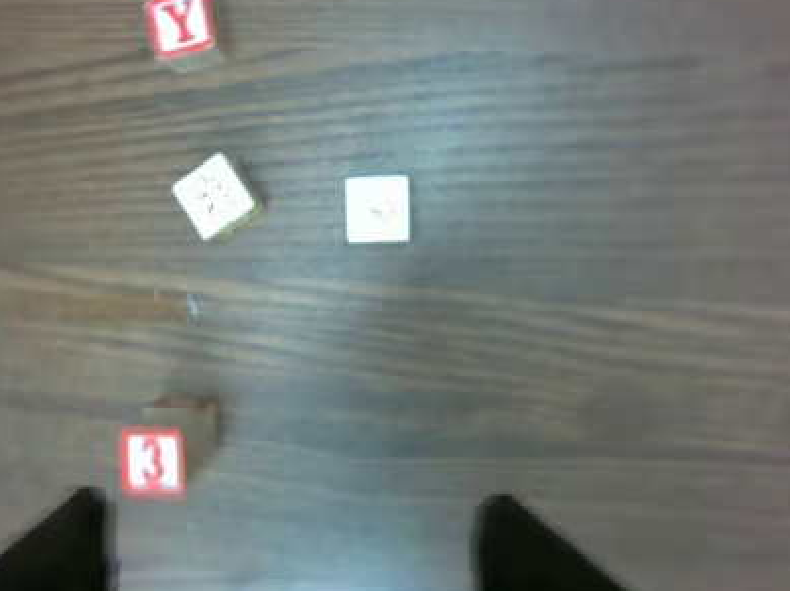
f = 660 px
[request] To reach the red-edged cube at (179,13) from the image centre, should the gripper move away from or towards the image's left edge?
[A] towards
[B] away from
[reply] [A] towards
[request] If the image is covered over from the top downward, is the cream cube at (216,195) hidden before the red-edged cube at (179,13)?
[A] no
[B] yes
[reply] [A] no
